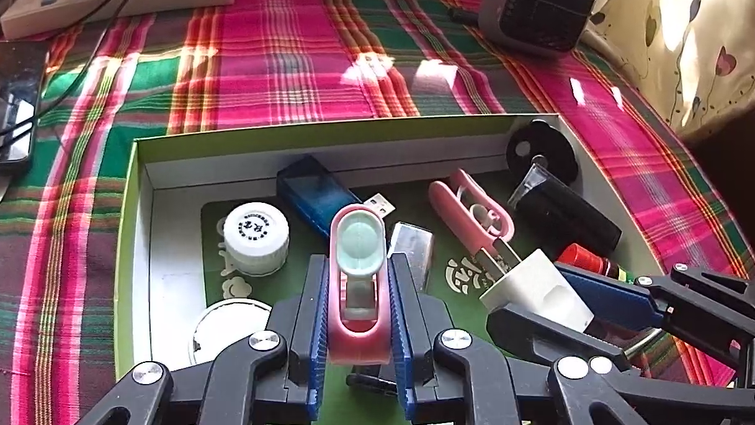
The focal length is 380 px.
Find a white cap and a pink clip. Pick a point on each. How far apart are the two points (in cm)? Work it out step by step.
White cap: at (256, 236), depth ≈ 14.8 cm
Pink clip: at (358, 273), depth ≈ 10.7 cm
Gap in the image plane ≈ 4.0 cm
Depth gap = 14.8 - 10.7 = 4.1 cm
Straight-line distance = sqrt(gap in the image plane^2 + depth gap^2) = sqrt(4.0^2 + 4.1^2) = 5.7 cm
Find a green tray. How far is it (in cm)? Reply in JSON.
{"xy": [132, 242], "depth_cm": 13.1}
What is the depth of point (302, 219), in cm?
17.9
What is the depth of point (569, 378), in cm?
6.1
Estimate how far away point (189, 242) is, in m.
0.16
